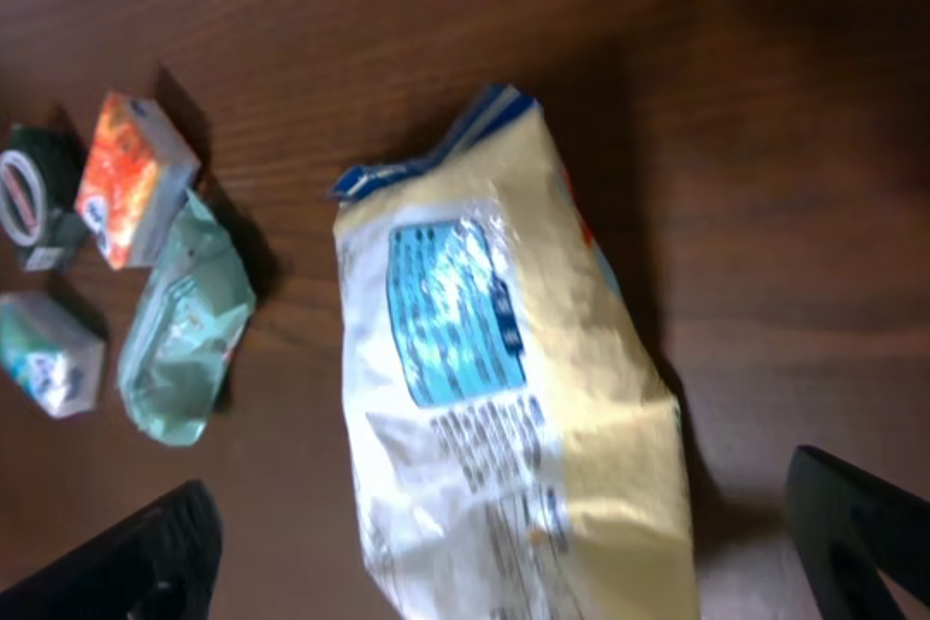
the teal packet at (197, 307) longest dimension: 4.2 inches
